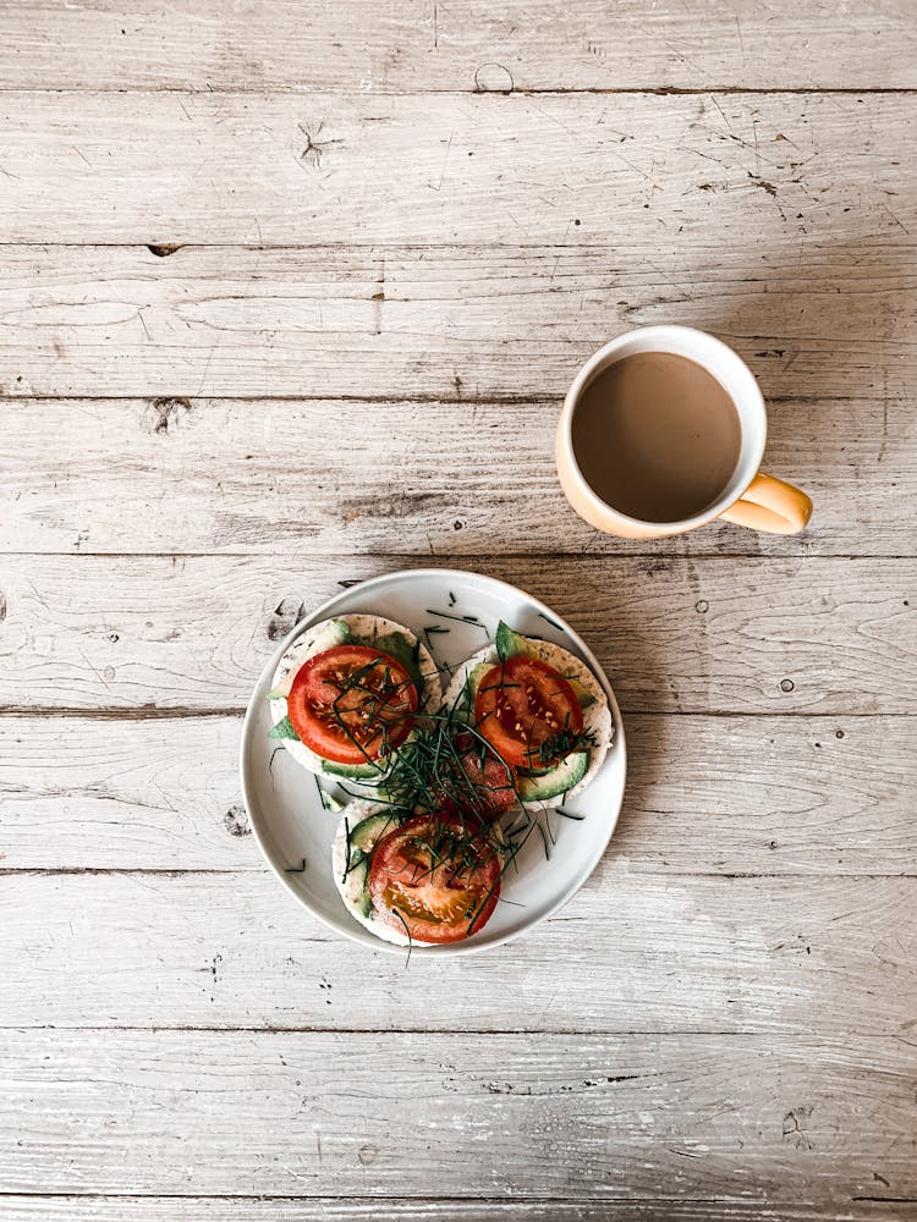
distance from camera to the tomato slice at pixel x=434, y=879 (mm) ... 592
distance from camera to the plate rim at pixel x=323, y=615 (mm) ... 631
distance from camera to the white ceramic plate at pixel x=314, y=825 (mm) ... 643
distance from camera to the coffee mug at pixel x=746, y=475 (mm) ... 579
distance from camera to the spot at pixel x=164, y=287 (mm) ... 672
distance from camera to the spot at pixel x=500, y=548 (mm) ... 668
